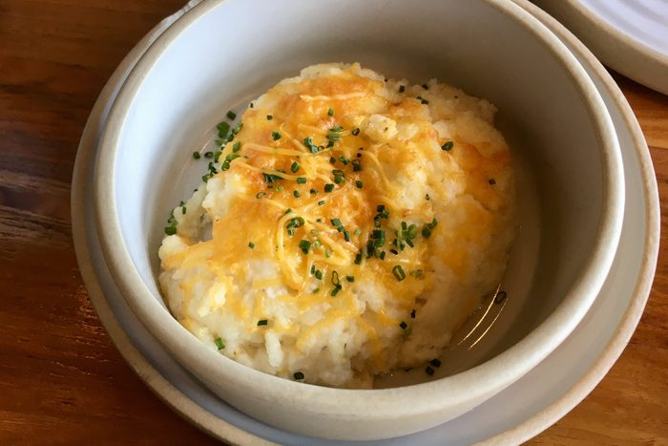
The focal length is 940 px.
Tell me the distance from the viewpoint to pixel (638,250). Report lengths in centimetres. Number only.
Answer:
24.9
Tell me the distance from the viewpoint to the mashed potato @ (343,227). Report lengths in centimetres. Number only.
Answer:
26.4
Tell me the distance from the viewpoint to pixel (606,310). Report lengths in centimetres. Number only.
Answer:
24.4
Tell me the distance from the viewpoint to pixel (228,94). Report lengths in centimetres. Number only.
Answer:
30.5
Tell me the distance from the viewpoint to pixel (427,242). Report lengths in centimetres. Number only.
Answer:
26.8
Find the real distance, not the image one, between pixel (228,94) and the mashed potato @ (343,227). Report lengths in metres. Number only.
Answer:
0.070
